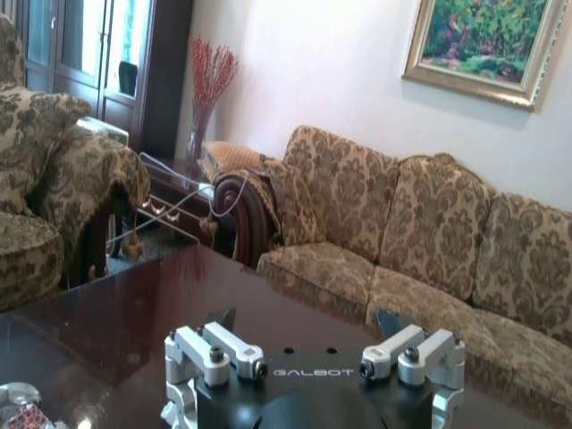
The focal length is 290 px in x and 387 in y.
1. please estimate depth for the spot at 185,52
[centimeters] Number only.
246
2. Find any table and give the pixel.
134,314
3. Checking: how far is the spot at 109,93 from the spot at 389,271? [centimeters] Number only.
232
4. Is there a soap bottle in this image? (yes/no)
No.
